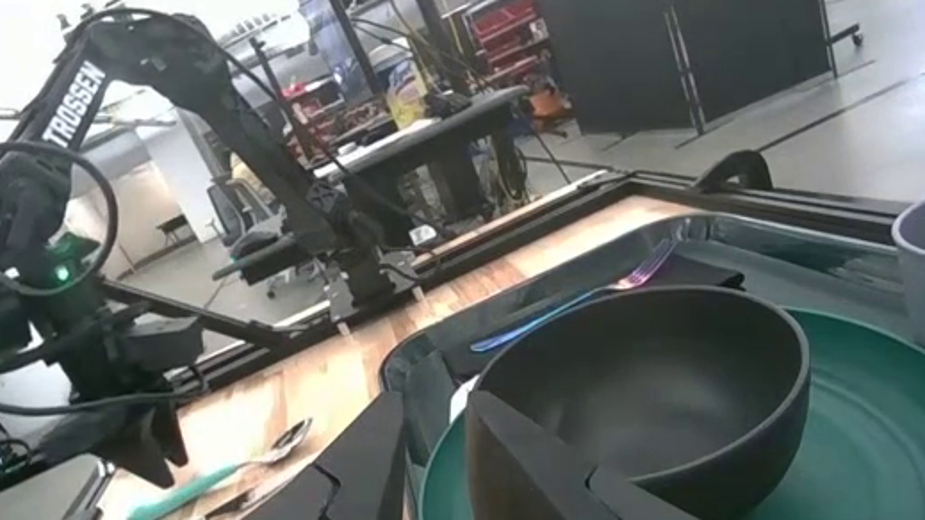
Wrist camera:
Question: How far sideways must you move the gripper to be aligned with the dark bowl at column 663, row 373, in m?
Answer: 0.149 m to the right

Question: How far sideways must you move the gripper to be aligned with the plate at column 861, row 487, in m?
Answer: 0.200 m to the right

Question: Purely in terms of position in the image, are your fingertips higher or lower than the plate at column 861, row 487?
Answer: higher

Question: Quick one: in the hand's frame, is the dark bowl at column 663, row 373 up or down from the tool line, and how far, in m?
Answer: 0.089 m down

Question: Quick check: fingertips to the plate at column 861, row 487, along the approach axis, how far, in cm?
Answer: 11.3 cm

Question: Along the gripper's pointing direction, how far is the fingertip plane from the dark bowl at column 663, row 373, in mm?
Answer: 194 mm

